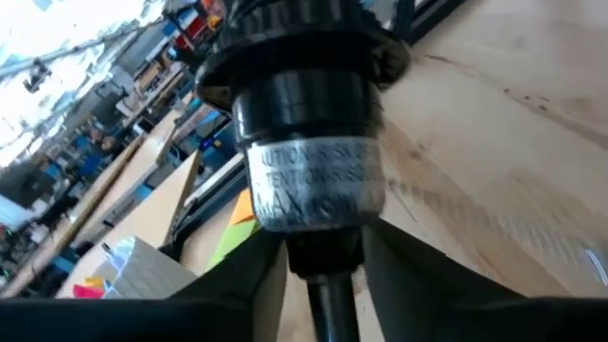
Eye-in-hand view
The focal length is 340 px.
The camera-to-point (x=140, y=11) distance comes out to 11 ft.
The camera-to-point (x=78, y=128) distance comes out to 12 ft.
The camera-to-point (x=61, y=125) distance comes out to 12 ft.
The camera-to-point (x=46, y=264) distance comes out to 7 ft.
